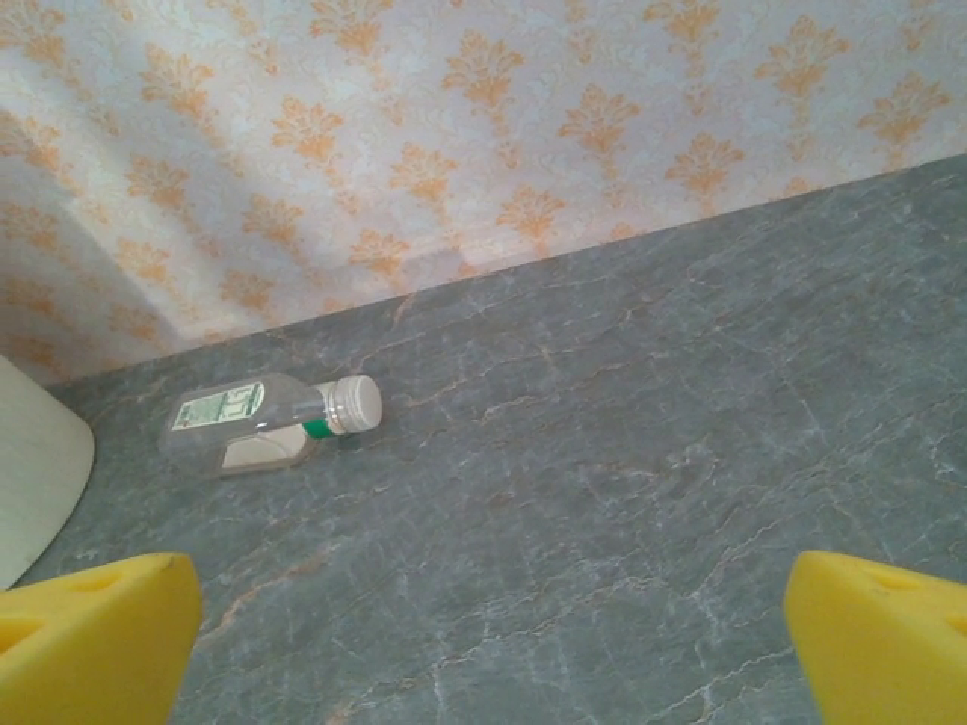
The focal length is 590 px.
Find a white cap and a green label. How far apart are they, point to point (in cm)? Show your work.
White cap: at (354, 401), depth ≈ 41.3 cm
Green label: at (236, 404), depth ≈ 42.9 cm
Gap in the image plane ≈ 9.0 cm
Depth gap = 42.9 - 41.3 = 1.6 cm
Total distance = √(gap in the image plane² + depth gap²) = √(9.0² + 1.6²) = 9.1 cm
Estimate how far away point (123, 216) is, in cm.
51.1
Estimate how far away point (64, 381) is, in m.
0.649
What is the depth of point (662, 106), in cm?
43.2
